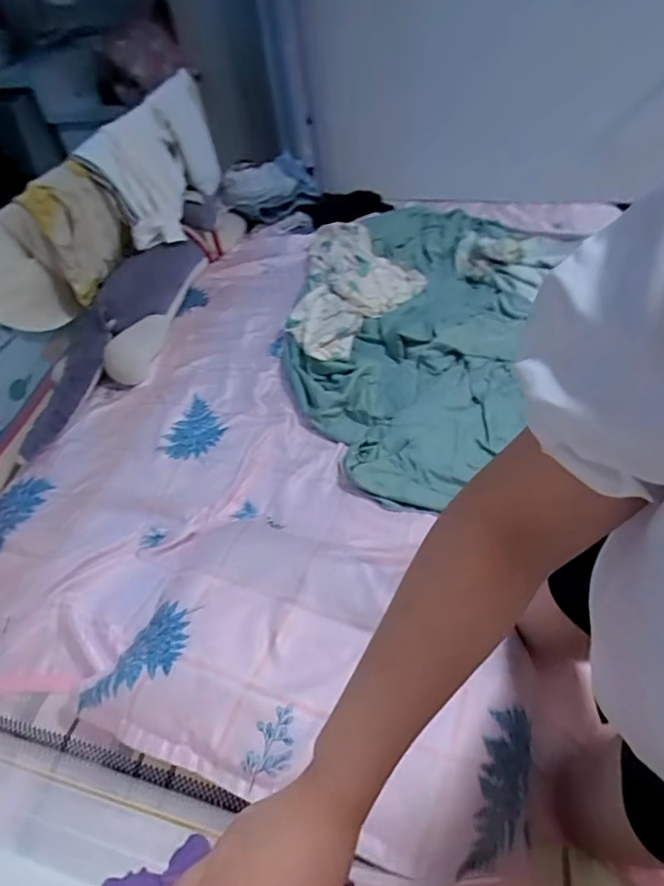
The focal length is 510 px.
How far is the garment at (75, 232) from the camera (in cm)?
155.2
